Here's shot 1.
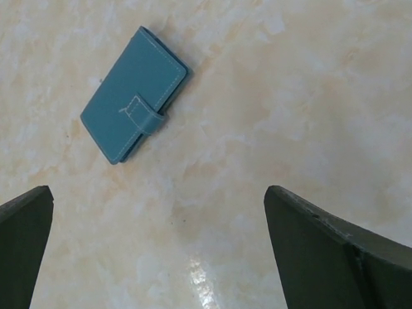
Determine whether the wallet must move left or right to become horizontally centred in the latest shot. right
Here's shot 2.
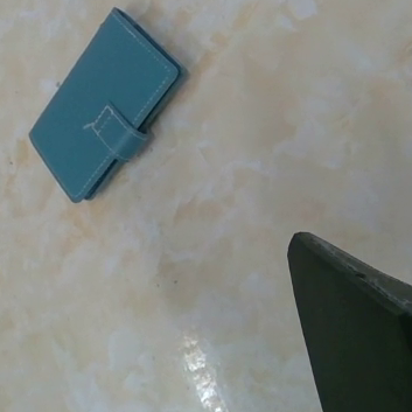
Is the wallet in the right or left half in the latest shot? left
